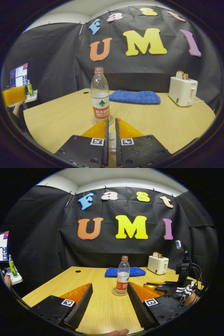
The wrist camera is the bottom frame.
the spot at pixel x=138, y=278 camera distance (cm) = 47.8
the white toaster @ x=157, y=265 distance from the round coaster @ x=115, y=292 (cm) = 42.4
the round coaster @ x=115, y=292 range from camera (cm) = 31.3
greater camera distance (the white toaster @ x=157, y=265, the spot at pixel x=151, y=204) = spot at pixel x=151, y=204
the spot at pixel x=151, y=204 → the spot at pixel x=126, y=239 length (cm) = 61.9
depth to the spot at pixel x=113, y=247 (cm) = 69.2
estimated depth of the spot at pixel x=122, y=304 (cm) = 23.0
